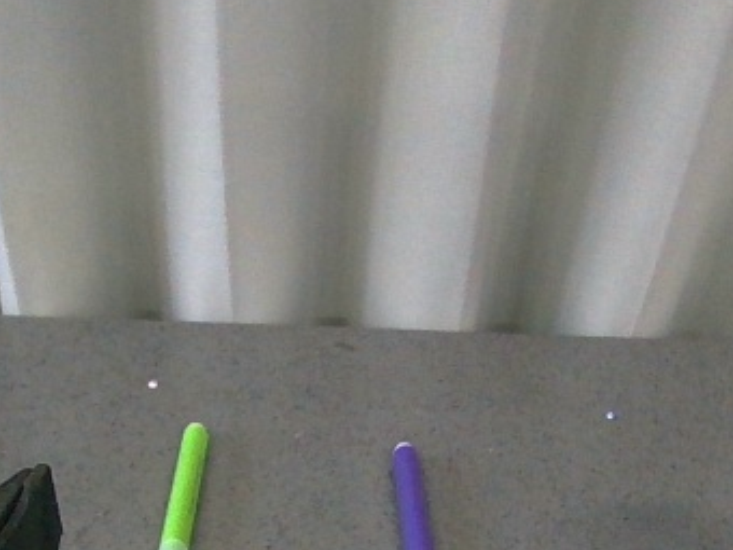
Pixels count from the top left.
(1) Ranking the spot at (16, 533) and the spot at (419, 520) by distance from the camera, which comes out farther? Tell me briefly.
Solution: I'd go with the spot at (419, 520).
(2) So how far away from us is the spot at (464, 186) in this picture (centimetres)? No need to be exact. Tell me briefly.
Solution: It's 60 centimetres away.
(3) Camera-to-spot at (143, 359) range (centimetres)? No need to be exact. Tell me briefly.
Solution: The depth is 61 centimetres.
(4) Looking at this photo, what's the depth of the spot at (74, 186) (centimetres)? No need to be exact. Tell me briefly.
Solution: About 61 centimetres.
(5) Tell me how far into the scene the spot at (83, 128) sits, measured from the camera. I need it in centimetres. No need to be exact. Tell me briefly.
Solution: I'd say 59 centimetres.
